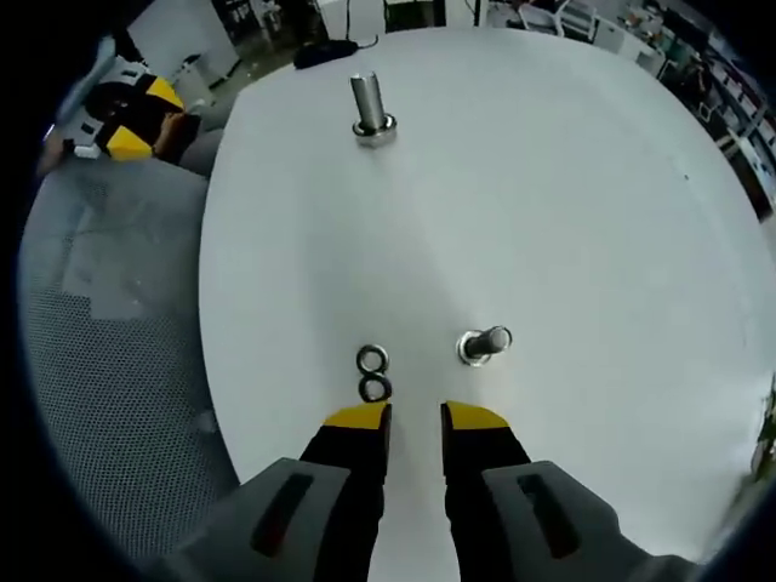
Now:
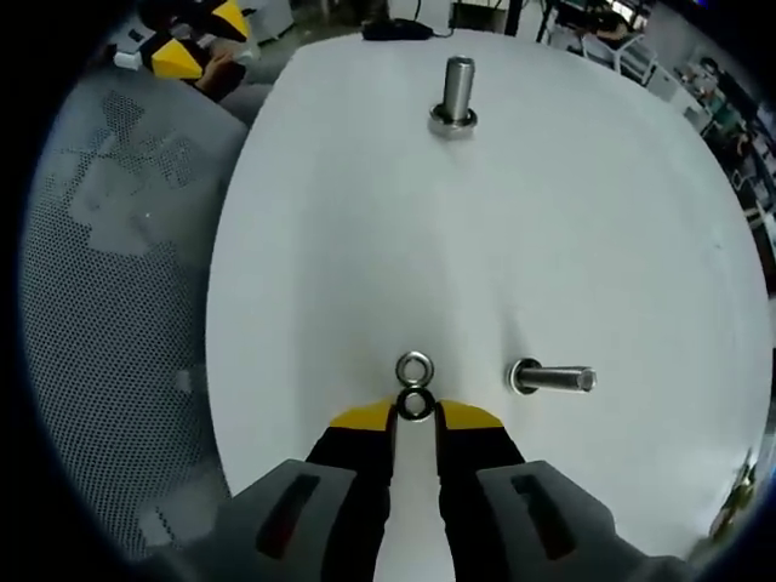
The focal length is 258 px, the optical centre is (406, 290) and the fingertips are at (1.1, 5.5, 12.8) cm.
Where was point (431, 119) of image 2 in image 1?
[353, 133]
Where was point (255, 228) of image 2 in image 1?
[228, 268]
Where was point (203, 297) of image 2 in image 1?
[198, 340]
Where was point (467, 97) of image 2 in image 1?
[380, 105]
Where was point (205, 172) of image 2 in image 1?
[179, 227]
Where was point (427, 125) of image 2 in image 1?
[354, 138]
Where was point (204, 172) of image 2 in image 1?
[178, 227]
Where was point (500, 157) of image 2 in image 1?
[425, 151]
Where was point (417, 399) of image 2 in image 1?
[375, 385]
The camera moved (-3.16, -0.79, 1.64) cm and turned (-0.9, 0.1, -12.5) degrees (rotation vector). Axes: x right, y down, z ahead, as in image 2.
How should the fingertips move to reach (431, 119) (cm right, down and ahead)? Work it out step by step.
Match in image 1: (353, 133)
Lens distortion: too large to triangulate
Depth by eye: about 16.3 cm
Right of the camera: about 1.9 cm
Down from the camera: about -12.9 cm
From the fingertips = (right, down, depth) - fingertips = (1.9, -12.9, 16.3) - (1.1, 5.5, 12.8) = (0.8, -18.4, 3.5) cm
Is that point where the fingertips would close? no
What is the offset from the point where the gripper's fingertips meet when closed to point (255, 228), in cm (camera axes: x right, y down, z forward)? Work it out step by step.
Match in image 1: (228, 268)
Lens distortion: too large to triangulate
Depth by eye: about 15.5 cm
Right of the camera: about -10.6 cm
Down from the camera: about -4.3 cm
From the fingertips = (right, down, depth) - fingertips = (-10.6, -4.3, 15.5) - (1.1, 5.5, 12.8) = (-11.7, -9.8, 2.7) cm
Is that point where the fingertips would close? no
